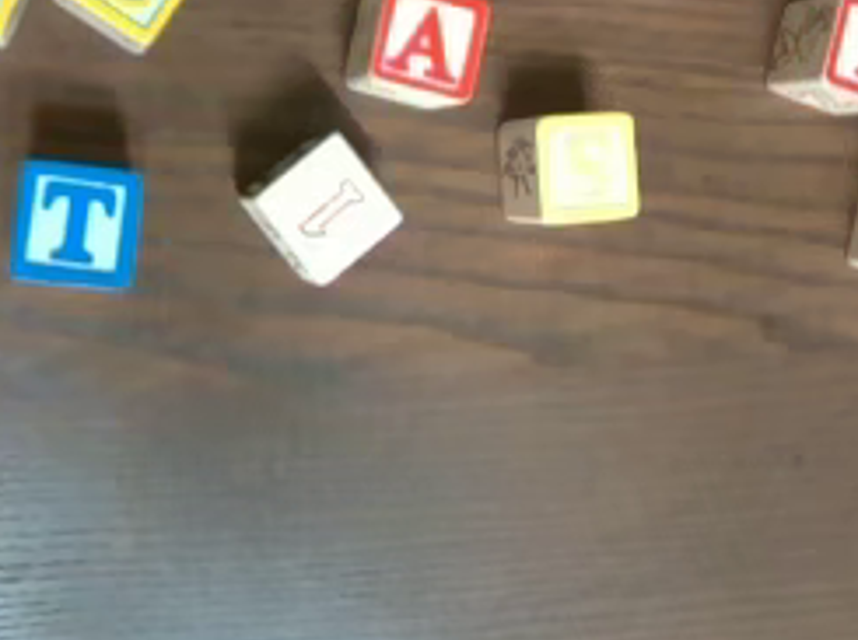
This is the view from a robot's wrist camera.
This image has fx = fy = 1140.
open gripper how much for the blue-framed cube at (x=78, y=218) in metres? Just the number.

0.029

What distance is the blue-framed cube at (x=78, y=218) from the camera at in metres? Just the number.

0.286

